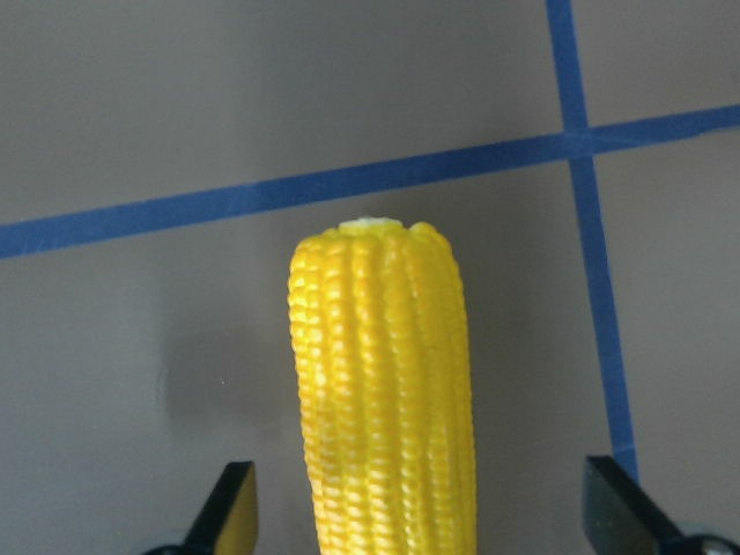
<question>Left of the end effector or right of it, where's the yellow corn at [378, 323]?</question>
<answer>left</answer>
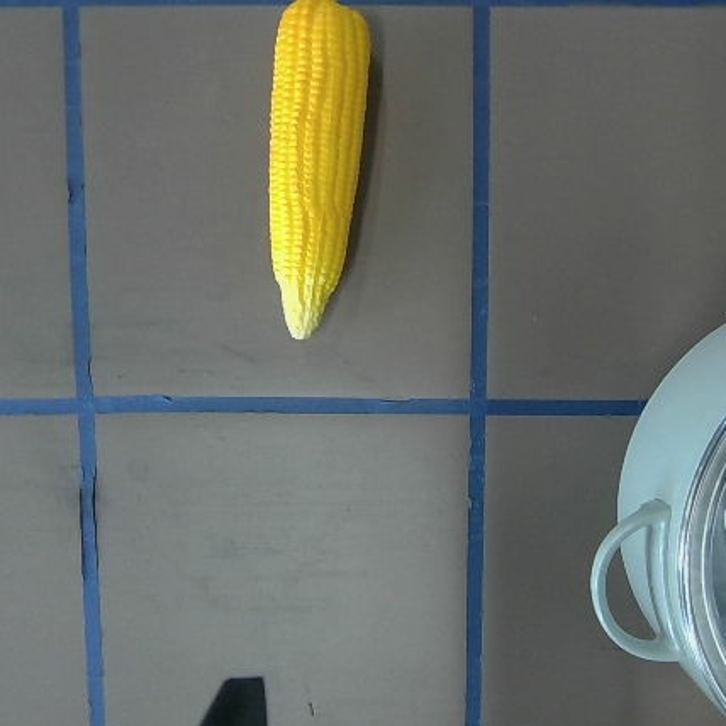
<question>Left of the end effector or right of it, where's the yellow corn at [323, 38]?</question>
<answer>left</answer>
